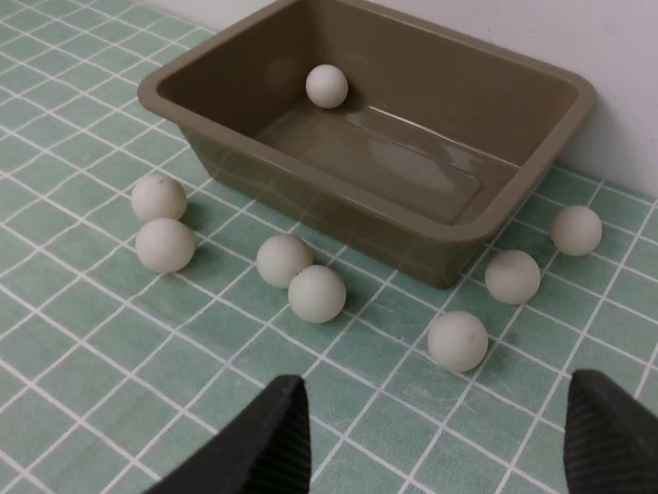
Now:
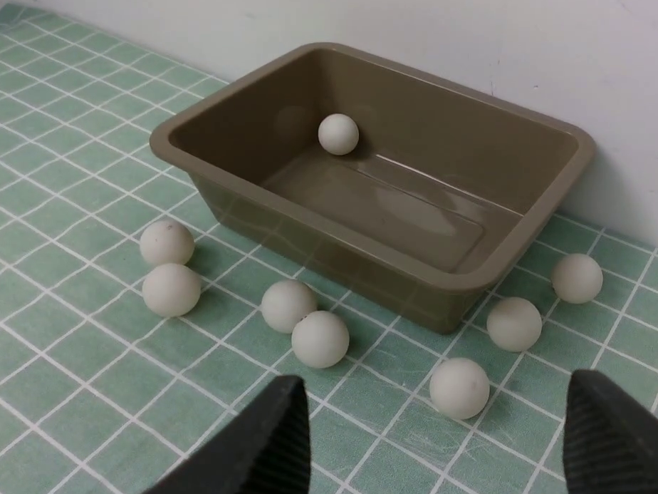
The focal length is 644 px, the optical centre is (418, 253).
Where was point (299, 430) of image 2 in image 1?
on the gripper
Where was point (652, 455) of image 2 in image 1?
on the gripper
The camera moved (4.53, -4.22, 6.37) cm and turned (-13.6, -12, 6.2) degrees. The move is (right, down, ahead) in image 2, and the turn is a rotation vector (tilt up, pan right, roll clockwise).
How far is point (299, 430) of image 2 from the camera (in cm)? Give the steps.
In image 1: it moves with the camera, so can't triangulate
Depth by eye ≈ 10.7 cm
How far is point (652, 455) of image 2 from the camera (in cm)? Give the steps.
In image 1: it moves with the camera, so can't triangulate
Depth by eye ≈ 8.4 cm
